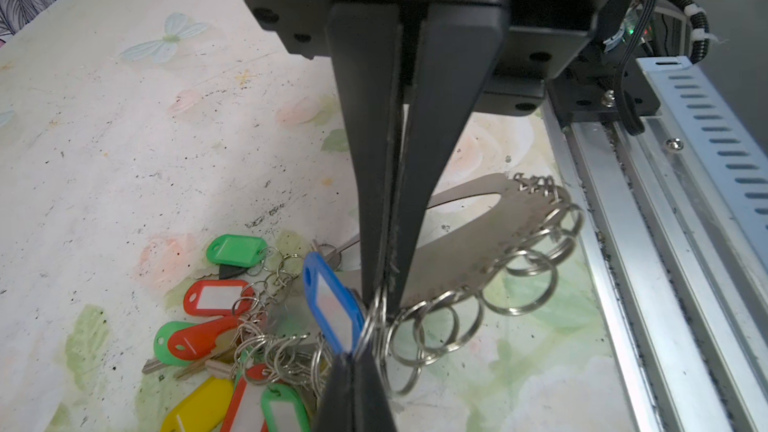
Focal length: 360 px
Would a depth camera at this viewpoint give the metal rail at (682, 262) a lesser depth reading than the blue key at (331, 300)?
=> no
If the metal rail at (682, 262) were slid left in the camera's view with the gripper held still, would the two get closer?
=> yes
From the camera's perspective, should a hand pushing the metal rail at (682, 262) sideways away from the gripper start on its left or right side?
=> left
